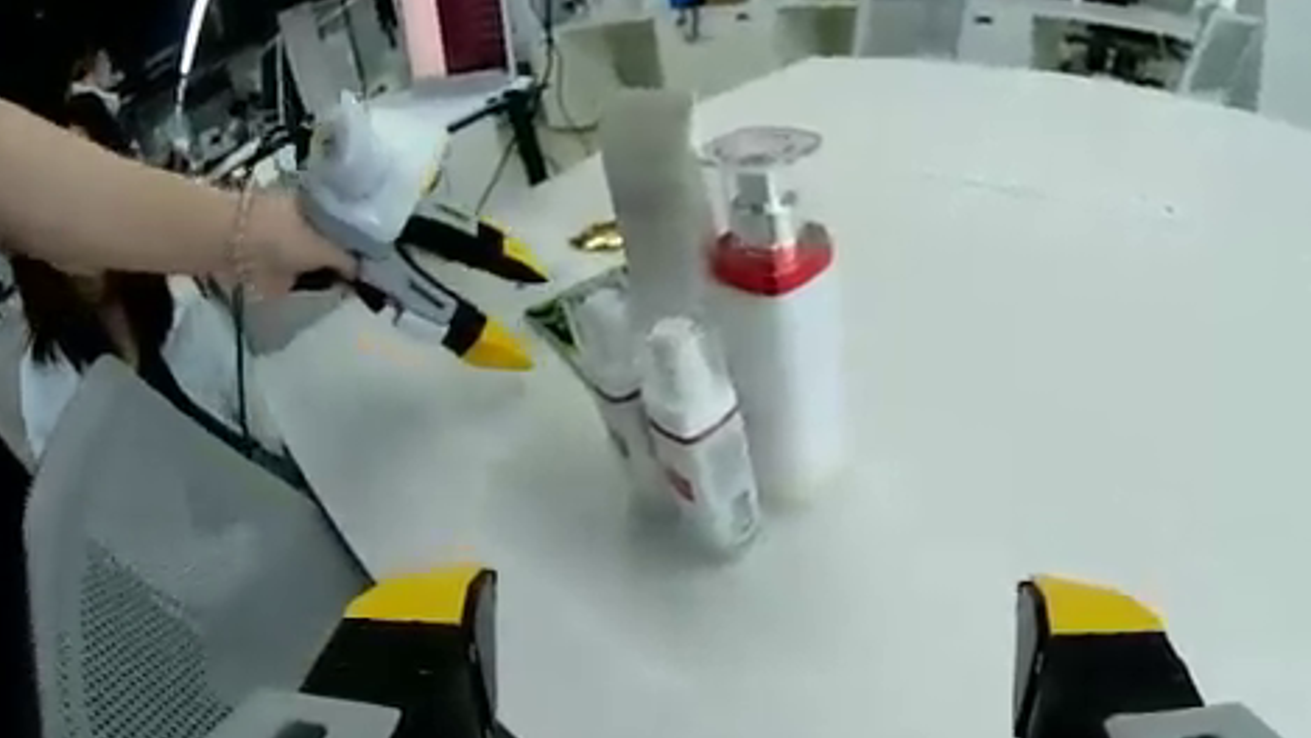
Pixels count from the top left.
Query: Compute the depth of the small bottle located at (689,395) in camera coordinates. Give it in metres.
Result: 0.199 m
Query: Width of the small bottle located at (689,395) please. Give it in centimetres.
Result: 3.4 cm
